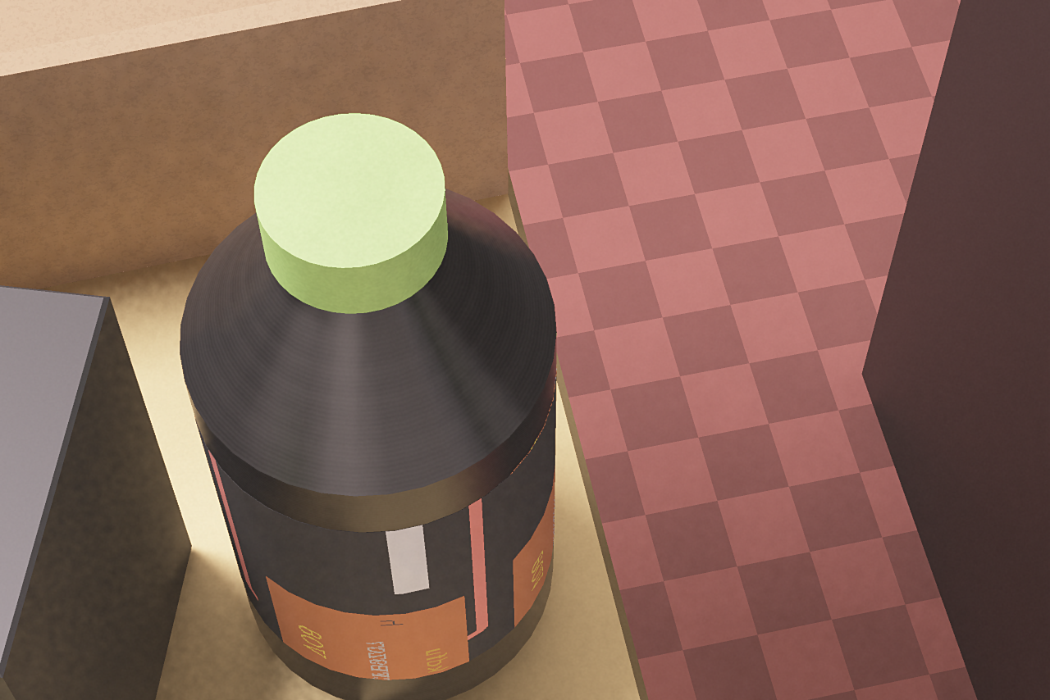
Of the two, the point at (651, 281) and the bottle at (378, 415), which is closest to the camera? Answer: The bottle at (378, 415).
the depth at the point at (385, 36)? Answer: Around 1.4 feet.
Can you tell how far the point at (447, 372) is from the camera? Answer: Around 1.1 feet.
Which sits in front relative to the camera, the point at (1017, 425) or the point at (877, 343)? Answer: The point at (1017, 425).
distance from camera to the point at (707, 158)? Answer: Around 5.2 feet.
